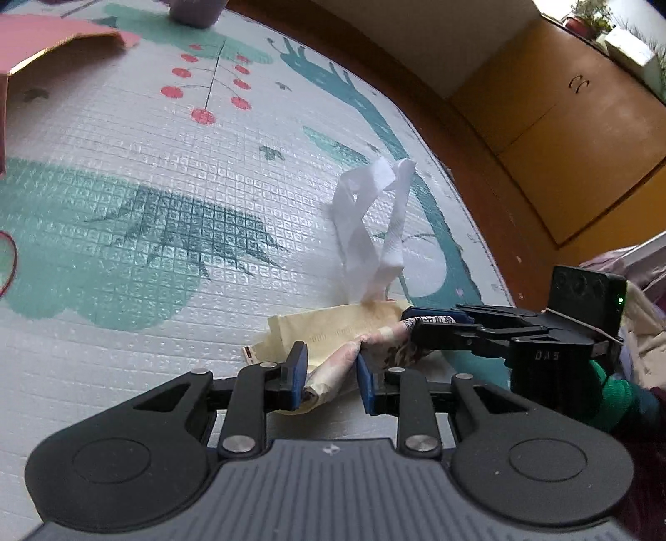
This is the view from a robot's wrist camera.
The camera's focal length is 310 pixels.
Q: How far back from the lens is the shopping bag at (333, 333) (millimeters)?
A: Around 178 mm.
Q: what is distance of point (448, 359) to the camera
(in millimeters)
A: It's about 264 mm away.
Q: Is the camera more than 1500 mm away from the wooden cabinet at (562, 125)?
A: no
Q: From this vantage point, how far off is point (423, 321) (millimeters)?
A: I'd estimate 211 mm.
